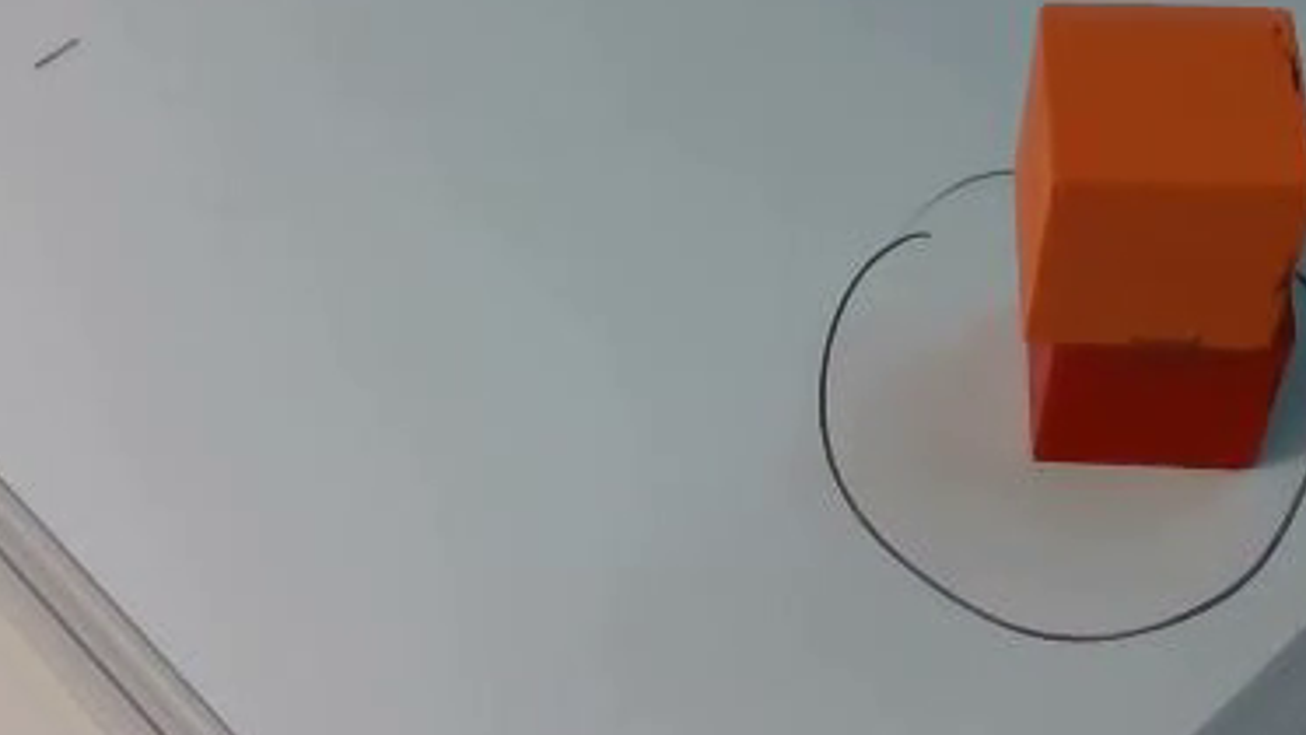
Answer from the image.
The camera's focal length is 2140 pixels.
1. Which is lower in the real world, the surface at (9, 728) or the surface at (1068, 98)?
The surface at (9, 728) is lower.
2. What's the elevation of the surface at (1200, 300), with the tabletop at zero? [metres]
Its height is 0.070 meters.
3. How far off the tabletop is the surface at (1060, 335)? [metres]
It's 0.056 meters up.
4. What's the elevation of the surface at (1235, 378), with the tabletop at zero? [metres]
Its height is 0.041 meters.
